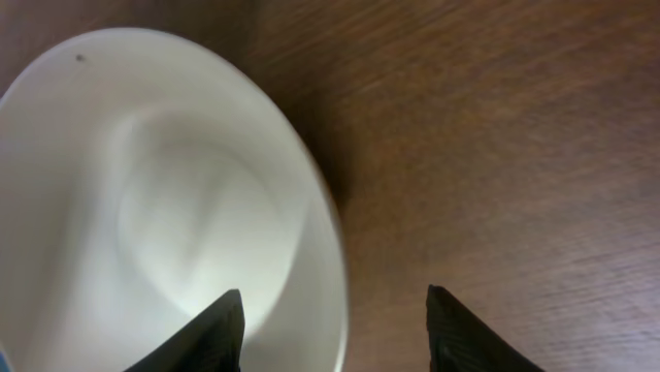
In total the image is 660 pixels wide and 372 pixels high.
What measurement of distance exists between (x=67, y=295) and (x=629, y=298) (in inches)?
10.70

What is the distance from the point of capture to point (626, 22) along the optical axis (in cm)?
12.2

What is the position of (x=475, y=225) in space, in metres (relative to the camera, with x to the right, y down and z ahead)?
(0.064, 0.018, 0.144)

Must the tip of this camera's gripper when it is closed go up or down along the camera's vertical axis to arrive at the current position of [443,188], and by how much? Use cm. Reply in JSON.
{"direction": "up", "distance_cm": 3.3}

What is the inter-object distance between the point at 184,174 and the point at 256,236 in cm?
5.6

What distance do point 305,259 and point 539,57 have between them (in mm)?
133

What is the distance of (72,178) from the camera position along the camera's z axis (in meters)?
0.19

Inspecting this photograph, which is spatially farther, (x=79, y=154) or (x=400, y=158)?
(x=79, y=154)

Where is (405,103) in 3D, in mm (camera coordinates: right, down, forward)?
(35, -36, 148)

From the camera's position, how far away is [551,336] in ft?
0.46

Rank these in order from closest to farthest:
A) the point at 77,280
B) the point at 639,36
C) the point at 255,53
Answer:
1. the point at 639,36
2. the point at 255,53
3. the point at 77,280

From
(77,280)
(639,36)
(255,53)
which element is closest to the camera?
(639,36)

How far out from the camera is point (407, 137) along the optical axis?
0.490 feet

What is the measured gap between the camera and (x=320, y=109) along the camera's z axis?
16.1 centimetres

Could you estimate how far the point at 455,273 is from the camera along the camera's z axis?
0.488 feet

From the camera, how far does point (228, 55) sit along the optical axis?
17.2cm

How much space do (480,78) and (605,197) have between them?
0.07 m

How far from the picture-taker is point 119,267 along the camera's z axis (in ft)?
0.66

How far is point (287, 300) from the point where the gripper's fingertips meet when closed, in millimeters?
85

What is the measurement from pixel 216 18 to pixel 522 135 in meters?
0.16

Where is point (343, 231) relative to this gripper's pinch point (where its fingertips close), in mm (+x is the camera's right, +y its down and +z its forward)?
(8, -12, 68)

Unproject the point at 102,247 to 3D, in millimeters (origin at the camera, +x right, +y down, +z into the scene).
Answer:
(-135, 38, 200)

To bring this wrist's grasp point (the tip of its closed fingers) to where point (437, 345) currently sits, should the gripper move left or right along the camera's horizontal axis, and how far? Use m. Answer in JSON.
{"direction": "right", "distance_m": 0.024}

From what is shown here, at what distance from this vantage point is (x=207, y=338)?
0.233ft

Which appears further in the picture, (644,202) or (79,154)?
(79,154)

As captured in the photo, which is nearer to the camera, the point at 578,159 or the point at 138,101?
the point at 578,159

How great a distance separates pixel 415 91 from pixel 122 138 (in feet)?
0.52
